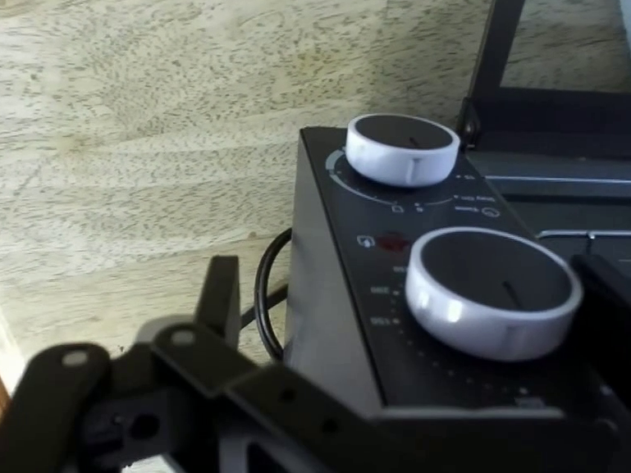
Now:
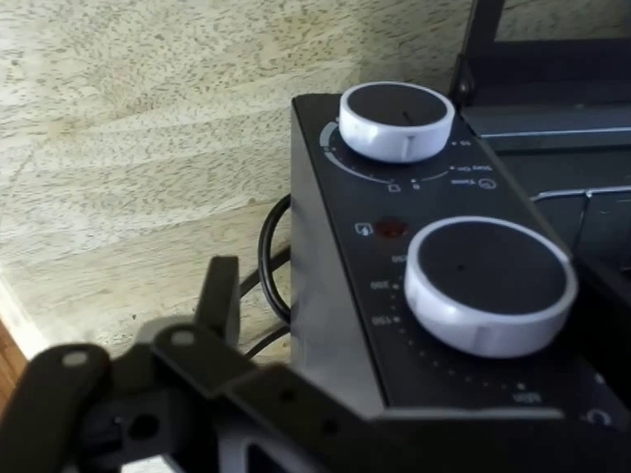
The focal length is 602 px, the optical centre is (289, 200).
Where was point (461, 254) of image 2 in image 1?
[464, 257]
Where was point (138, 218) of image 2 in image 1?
[136, 243]
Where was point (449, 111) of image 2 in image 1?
[454, 140]
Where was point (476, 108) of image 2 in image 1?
[480, 153]
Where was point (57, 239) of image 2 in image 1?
[52, 259]
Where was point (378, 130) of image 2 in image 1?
[384, 151]
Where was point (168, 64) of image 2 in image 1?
[182, 90]
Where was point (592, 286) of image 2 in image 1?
[595, 290]
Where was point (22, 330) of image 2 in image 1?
[5, 356]
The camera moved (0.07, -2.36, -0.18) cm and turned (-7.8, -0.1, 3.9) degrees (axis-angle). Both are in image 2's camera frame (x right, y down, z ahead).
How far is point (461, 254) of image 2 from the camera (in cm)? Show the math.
Match in image 1: (464, 257)
Lens distortion: small
With the camera's turn undone = (464, 257) rotated by (7.8, 0.1, -3.9) degrees = (465, 163)
Disparity in y = 163 - 254 = -91 px
Pixels from centre = 163 - 200 = -37 px
Depth = (focal length * move down - pixels from centre * move ahead) / disparity = (602 * (-2.36) - (-37) * (-0.18)) / (-91) = (-1420.72 - 6.66) / (-91) = -1427.38 / (-91) = 15.7 cm
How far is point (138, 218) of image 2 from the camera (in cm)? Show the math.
Match in image 1: (136, 243)
Lens distortion: small
With the camera's turn undone = (136, 243) rotated by (7.8, 0.1, -3.9) degrees = (138, 171)
Disparity in y = 171 - 218 = -47 px
Pixels from centre = 171 - 200 = -29 px
Depth = (focal length * move down - pixels from centre * move ahead) / disparity = (602 * (-2.36) - (-29) * (-0.18)) / (-47) = (-1420.72 - 5.22) / (-47) = -1425.94 / (-47) = 30.3 cm
